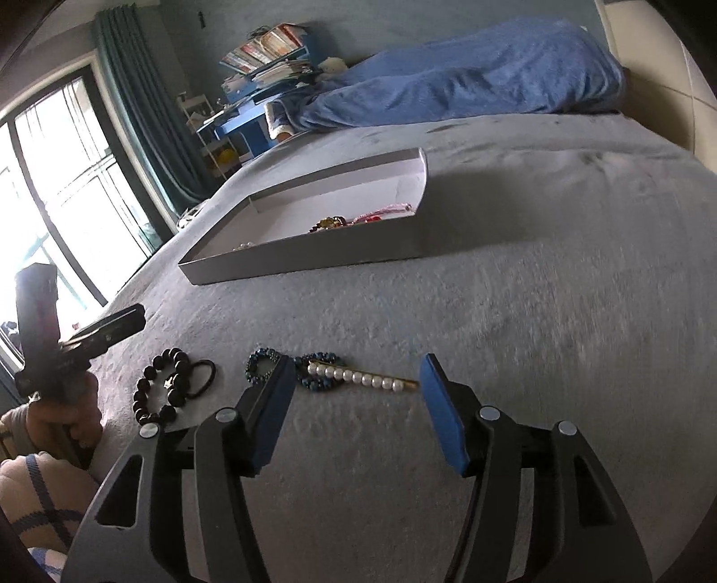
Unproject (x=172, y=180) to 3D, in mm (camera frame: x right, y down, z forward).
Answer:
(-1361, -850, 1596)

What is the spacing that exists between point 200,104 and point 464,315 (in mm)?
2572

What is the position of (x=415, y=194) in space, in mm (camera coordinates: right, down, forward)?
(66, -110, 287)

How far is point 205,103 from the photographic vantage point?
5.455 ft

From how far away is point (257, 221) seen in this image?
0.407 m

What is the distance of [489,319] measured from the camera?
145 millimetres

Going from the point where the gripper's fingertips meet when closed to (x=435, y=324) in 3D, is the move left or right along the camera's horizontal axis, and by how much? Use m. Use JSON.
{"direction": "right", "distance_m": 0.046}

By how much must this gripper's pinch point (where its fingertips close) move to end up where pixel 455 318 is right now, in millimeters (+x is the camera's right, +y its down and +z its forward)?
(58, -22, 26)

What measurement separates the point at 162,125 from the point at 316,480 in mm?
2383

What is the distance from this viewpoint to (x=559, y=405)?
0.094 meters

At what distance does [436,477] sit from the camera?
0.093 meters

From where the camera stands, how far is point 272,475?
0.114 m

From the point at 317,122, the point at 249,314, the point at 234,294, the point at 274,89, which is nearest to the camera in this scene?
the point at 249,314

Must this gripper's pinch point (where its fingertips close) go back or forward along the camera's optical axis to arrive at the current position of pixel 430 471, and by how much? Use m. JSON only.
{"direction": "back", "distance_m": 0.033}

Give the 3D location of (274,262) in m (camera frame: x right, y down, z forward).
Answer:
(-0.075, -0.030, 0.248)

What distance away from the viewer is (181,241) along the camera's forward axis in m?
0.497

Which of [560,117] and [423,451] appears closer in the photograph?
[423,451]

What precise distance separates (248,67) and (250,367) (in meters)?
2.040

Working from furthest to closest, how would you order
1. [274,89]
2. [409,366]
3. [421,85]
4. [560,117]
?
[274,89], [421,85], [560,117], [409,366]

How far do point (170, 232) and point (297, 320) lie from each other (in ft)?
7.548

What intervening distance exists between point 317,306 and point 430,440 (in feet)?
0.422

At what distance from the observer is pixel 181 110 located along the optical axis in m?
1.514

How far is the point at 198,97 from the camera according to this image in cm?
159.6

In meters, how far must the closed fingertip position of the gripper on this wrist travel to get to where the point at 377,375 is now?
0.019

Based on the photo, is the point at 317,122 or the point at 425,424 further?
the point at 317,122

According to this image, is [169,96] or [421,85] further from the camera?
[169,96]

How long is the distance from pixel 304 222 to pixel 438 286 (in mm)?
211
